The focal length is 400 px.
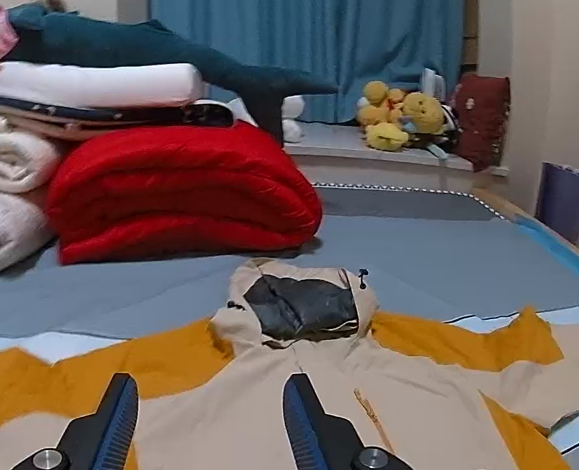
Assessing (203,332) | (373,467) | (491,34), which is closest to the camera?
(373,467)

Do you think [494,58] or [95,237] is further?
[494,58]

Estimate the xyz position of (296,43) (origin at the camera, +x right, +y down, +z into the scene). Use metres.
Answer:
(0.071, -0.969, 1.850)

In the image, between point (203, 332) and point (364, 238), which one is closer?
point (203, 332)

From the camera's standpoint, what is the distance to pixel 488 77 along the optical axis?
138.7 centimetres

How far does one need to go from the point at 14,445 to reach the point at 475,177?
1671 mm

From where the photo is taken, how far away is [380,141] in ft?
4.51

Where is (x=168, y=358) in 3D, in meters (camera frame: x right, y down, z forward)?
(-0.163, 0.170, 0.506)

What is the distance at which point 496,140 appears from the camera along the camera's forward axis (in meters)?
1.42

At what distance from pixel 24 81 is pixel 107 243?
44.1 centimetres

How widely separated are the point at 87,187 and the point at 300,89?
0.56 metres

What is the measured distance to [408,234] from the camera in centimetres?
105.9

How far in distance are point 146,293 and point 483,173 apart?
4.606 ft

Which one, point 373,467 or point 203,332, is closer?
point 373,467

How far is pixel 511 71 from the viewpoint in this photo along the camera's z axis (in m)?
1.35

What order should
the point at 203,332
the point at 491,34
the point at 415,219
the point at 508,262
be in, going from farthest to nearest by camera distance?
the point at 491,34, the point at 415,219, the point at 508,262, the point at 203,332

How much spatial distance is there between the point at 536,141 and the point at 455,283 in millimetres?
950

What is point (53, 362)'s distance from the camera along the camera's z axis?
0.47 meters

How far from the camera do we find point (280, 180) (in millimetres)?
796

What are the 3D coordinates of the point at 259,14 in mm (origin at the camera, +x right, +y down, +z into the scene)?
(-97, -1096, 1746)

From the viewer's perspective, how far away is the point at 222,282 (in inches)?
28.96

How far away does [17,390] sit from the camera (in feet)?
1.19

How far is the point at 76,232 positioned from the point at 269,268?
1.337ft
